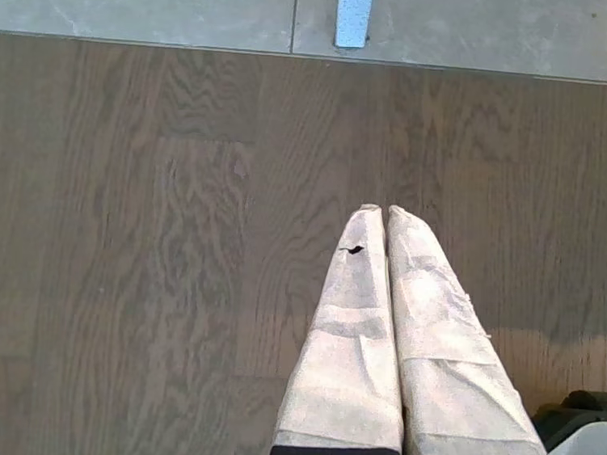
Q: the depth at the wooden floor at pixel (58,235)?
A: 70.5 centimeters
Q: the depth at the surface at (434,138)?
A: 72.5 centimeters
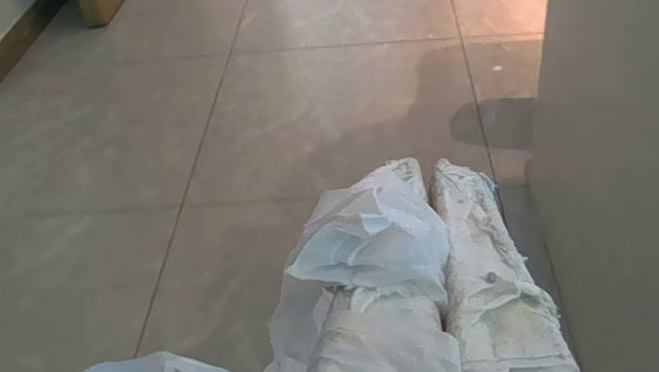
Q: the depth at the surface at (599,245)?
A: 79.4 centimeters
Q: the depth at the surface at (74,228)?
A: 125.7 centimeters
